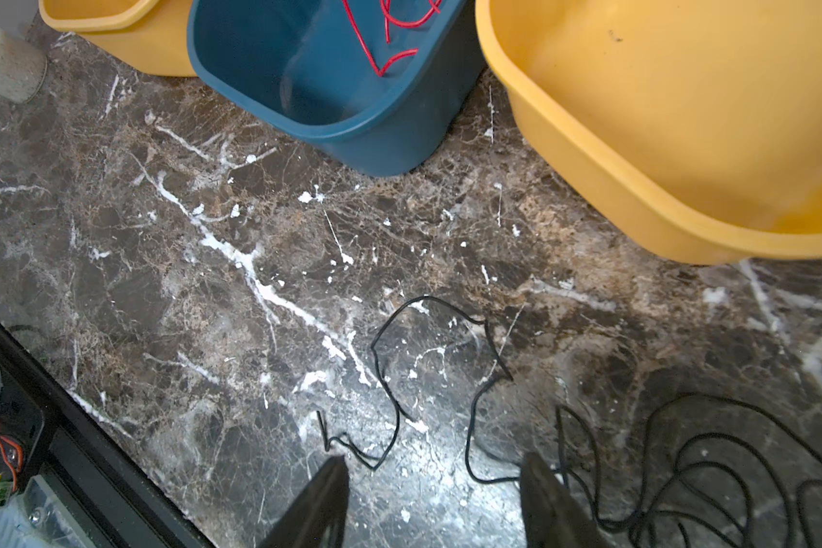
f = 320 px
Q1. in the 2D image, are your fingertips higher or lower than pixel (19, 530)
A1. In the 2D image, the fingertips appear higher than pixel (19, 530).

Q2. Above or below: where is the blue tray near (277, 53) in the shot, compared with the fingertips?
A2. The blue tray near (277, 53) appears above the fingertips in the shot.

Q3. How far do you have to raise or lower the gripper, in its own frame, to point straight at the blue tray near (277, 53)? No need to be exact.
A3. Shift 12 cm up.

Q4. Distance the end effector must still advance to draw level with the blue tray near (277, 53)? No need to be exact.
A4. About 21 cm along the axis.

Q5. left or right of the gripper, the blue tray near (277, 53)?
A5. Left, that's it.

